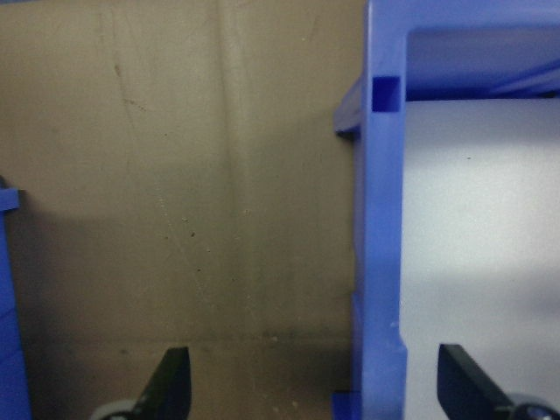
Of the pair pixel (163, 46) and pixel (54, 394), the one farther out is pixel (54, 394).
